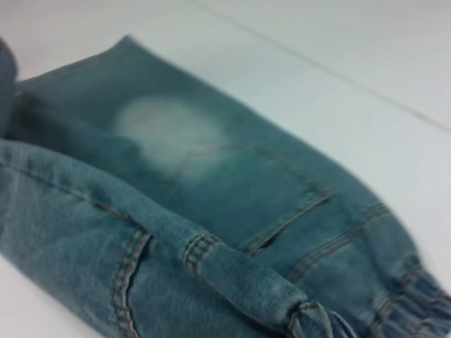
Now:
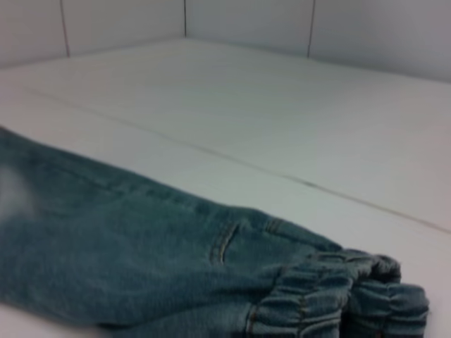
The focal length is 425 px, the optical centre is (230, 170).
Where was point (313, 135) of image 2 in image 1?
[424, 51]
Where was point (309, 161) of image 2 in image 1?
[413, 86]
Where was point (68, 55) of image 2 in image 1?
out of view
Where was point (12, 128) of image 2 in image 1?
[132, 37]
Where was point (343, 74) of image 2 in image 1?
out of view
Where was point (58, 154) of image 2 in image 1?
[174, 72]
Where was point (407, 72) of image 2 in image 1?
out of view
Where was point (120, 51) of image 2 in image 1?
out of view
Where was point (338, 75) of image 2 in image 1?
out of view
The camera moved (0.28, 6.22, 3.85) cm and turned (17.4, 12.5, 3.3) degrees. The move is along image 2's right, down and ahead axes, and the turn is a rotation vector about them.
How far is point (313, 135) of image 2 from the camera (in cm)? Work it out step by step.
In image 1: (424, 51)
Lens distortion: small
Without the rotation = (424, 51) rotated by (-17.4, -12.5, -3.3) degrees = (312, 180)
Disparity in y = 180 − 135 = 45 px
Pixels from centre = 180 − 170 = 10 px
Depth = (focal length × move down − pixels from centre × move ahead) ÷ disparity = (425 × 6.22 − 10 × 3.85) ÷ 45 = (2643.5 − 38.5) ÷ 45 = 2605 ÷ 45 = 57.9 cm
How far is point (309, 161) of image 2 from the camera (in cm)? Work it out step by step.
In image 1: (413, 86)
Lens distortion: small
Without the rotation = (413, 86) rotated by (-17.4, -12.5, -3.3) degrees = (308, 211)
Disparity in y = 211 − 161 = 50 px
Pixels from centre = 211 − 170 = 41 px
Depth = (focal length × move down − pixels from centre × move ahead) ÷ disparity = (425 × 6.22 − 41 × 3.85) ÷ 50 = (2643.5 − 157.85) ÷ 50 = 2485.65 ÷ 50 = 49.7 cm
